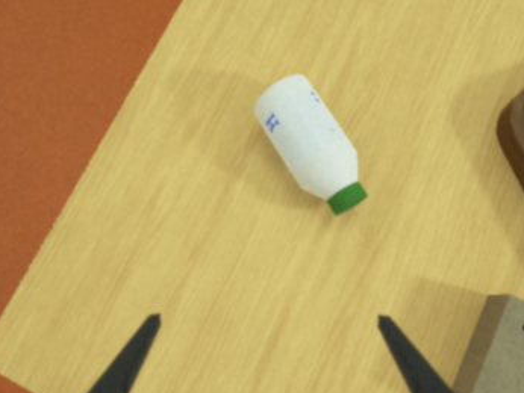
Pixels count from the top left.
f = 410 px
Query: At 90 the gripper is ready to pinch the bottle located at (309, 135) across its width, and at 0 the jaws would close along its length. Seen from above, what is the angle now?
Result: approx. 60 degrees
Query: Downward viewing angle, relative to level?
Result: approx. 74 degrees
